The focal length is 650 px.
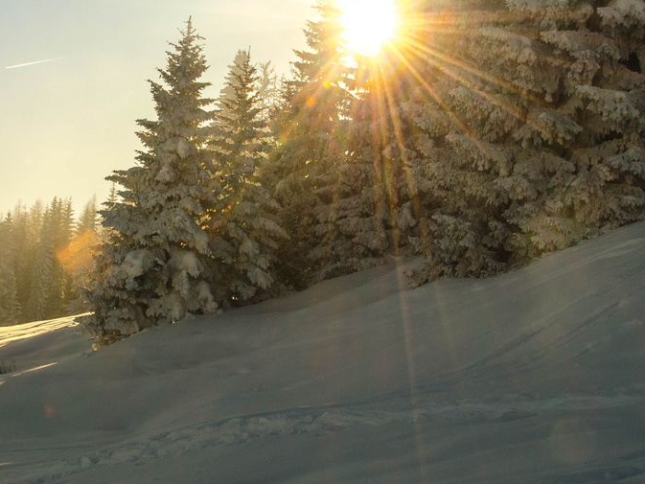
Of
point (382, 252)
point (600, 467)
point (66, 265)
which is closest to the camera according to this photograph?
point (600, 467)

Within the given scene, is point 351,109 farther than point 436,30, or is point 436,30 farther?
point 351,109

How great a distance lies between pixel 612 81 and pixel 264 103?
2408cm

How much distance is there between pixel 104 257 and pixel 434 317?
9773 millimetres

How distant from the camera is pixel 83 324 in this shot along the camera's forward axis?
672 inches

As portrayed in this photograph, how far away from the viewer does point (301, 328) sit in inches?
568

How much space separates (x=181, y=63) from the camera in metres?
17.4

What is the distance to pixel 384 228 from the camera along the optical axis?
19032 mm

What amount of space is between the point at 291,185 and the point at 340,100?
3.91 metres

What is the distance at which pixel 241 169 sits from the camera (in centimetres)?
1860

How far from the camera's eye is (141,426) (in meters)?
9.31

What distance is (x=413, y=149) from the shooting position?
17.3 meters

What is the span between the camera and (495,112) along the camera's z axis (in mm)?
13753

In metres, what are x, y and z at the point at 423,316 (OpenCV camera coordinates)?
(1.62, 1.30, 12.06)

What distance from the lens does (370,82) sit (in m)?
19.7

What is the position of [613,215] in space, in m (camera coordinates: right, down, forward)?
(5.03, -0.50, 13.03)

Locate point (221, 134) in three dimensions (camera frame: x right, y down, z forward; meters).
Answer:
(-3.02, -3.11, 18.64)

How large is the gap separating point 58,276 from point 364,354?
2218 inches

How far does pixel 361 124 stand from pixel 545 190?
22.7 feet

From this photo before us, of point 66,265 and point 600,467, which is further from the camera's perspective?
point 66,265

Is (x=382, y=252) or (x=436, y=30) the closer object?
(x=436, y=30)

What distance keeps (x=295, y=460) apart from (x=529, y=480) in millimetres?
1992

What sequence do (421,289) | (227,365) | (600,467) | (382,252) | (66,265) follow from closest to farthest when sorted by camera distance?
(600,467) < (227,365) < (421,289) < (382,252) < (66,265)
